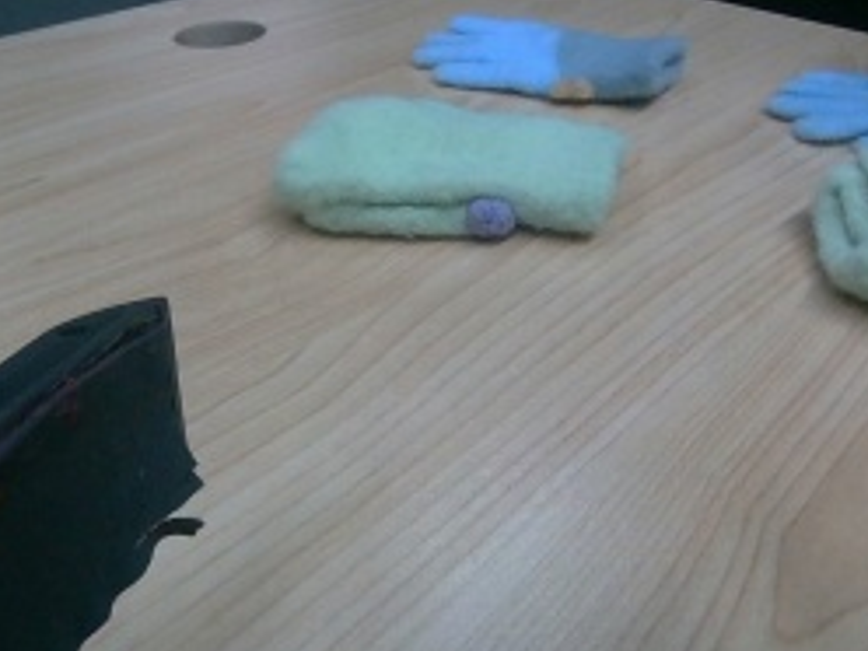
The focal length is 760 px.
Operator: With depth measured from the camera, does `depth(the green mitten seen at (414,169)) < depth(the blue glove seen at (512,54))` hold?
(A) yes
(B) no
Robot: (A)
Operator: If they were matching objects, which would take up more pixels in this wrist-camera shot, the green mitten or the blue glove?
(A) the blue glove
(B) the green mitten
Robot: (B)
